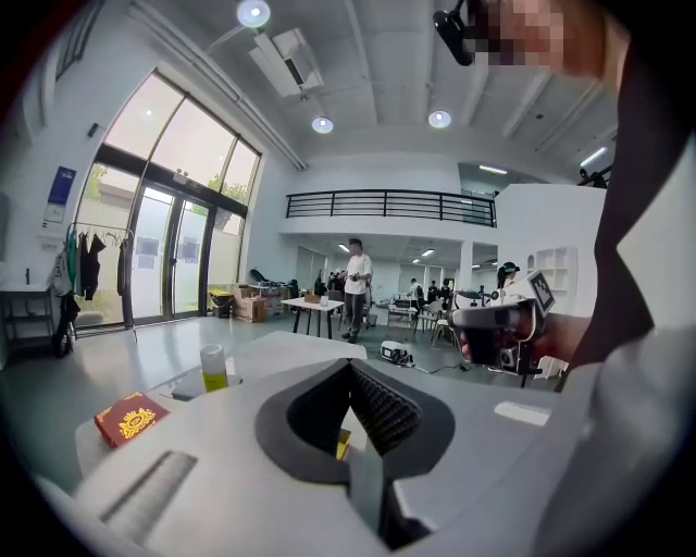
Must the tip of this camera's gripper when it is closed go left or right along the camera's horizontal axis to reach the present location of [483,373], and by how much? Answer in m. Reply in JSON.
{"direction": "right", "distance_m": 1.832}

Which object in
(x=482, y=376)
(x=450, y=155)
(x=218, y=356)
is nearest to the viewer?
(x=218, y=356)

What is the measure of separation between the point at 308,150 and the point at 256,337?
19.090ft

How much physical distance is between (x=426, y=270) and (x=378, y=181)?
15.595 feet

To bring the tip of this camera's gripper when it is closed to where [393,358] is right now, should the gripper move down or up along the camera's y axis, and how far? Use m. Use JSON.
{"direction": "down", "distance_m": 1.037}

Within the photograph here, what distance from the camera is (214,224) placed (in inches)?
116.37

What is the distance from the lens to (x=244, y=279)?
3.700 m

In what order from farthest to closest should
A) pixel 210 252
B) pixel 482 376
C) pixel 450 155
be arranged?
pixel 450 155 → pixel 210 252 → pixel 482 376

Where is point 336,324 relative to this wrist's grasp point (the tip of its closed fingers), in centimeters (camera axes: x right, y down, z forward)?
(-26.3, 109.9, 376.0)

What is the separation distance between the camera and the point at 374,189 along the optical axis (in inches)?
164.02

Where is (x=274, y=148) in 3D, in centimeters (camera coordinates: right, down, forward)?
(-213.6, -380.9, 385.1)

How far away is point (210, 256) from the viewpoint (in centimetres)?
296.5

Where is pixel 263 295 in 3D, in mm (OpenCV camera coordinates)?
(-2066, 448, 3787)

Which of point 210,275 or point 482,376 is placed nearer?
point 482,376

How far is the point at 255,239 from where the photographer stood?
3.872 m

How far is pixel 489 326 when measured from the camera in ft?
0.573

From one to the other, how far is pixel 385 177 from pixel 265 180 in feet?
11.011

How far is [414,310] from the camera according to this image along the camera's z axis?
364.0 centimetres

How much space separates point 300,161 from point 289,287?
4.018 m

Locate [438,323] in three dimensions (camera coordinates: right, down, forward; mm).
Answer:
(1675, 848, 2702)

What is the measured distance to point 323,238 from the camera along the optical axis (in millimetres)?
6038

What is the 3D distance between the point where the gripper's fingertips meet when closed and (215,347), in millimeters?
369

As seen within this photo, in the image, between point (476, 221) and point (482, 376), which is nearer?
point (482, 376)

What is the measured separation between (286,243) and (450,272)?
7.081m

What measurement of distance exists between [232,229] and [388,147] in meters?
4.927

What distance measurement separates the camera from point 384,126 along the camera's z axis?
3952 mm

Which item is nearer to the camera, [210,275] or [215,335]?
[215,335]
